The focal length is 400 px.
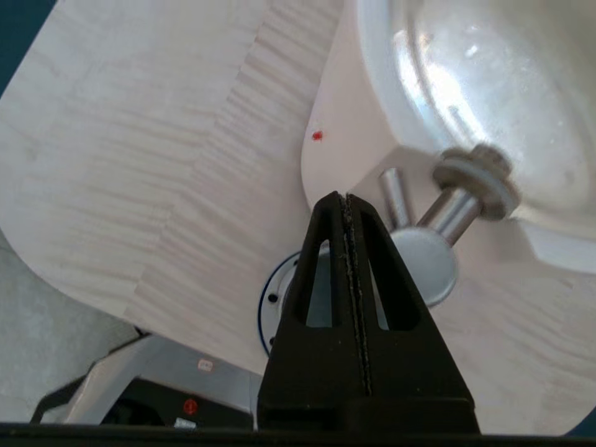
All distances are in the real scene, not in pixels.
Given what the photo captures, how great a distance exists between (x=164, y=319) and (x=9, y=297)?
1.022 metres

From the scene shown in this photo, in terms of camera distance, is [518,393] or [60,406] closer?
[518,393]

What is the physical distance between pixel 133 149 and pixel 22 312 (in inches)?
39.34

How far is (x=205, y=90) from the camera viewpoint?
396mm

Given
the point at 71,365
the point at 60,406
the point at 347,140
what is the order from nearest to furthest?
1. the point at 347,140
2. the point at 60,406
3. the point at 71,365

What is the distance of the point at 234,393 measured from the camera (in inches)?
34.98

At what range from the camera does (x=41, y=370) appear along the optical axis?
1.090m

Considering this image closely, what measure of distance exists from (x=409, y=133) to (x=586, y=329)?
0.378 meters

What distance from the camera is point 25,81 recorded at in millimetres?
376

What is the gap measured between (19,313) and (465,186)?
1.303m

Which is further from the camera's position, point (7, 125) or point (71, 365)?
point (71, 365)

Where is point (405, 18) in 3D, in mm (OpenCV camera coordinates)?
(41, -78, 149)

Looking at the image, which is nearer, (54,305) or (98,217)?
(98,217)

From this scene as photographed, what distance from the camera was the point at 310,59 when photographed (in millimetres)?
414

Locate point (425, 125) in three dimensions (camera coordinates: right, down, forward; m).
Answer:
(0.047, -0.036, 0.144)

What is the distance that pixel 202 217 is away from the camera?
1.232 feet

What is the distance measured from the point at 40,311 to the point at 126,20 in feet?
3.287

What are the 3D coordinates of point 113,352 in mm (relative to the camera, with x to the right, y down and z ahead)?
(-396, 279, 862)

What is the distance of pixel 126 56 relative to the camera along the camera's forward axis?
392 mm

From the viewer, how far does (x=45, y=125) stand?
37.3 cm

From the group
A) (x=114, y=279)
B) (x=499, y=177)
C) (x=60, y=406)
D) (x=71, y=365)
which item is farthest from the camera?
(x=71, y=365)

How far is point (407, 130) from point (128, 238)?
0.298 m

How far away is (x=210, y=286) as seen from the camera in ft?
1.199
